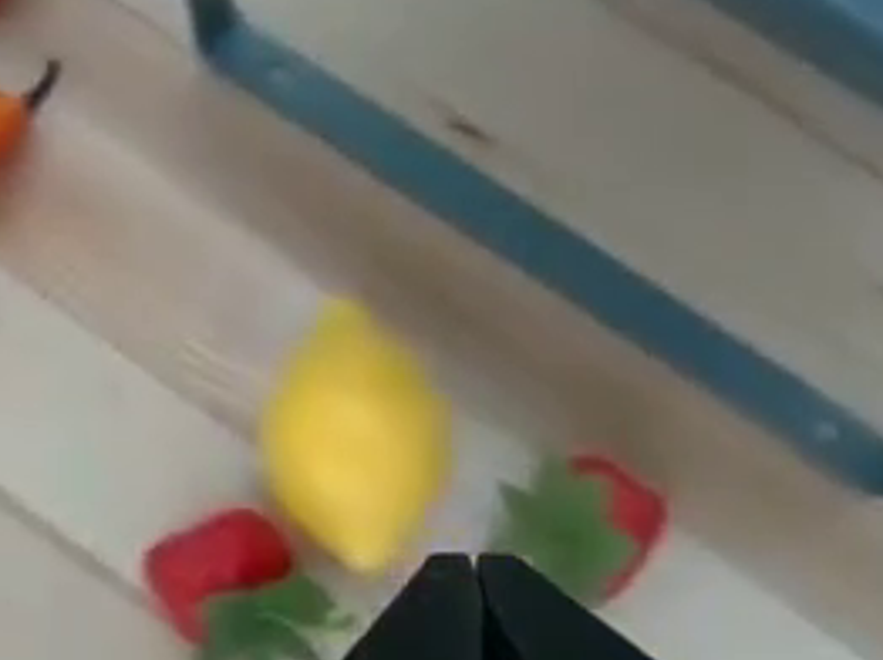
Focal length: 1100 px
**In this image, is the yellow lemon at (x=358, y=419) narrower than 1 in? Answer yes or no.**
no

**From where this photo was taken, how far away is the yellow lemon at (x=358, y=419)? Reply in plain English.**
Looking through the camera, the yellow lemon at (x=358, y=419) is about 9.4 in away.

